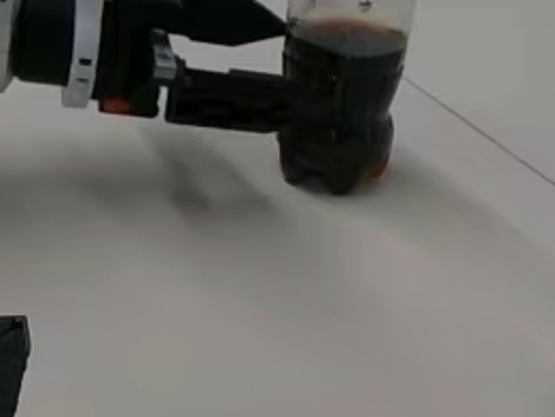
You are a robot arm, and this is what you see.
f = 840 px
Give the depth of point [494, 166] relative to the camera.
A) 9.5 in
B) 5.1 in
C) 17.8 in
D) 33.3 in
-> C
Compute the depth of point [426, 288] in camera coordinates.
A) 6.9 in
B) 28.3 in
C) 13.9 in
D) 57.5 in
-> C
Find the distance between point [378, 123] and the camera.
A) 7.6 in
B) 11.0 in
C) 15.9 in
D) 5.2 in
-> C
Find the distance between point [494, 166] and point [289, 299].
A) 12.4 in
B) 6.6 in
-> B
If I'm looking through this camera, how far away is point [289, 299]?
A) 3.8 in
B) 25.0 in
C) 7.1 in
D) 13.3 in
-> D
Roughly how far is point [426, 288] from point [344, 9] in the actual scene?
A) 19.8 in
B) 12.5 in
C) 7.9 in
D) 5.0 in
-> D
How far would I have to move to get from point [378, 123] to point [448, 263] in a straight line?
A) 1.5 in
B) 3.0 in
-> B
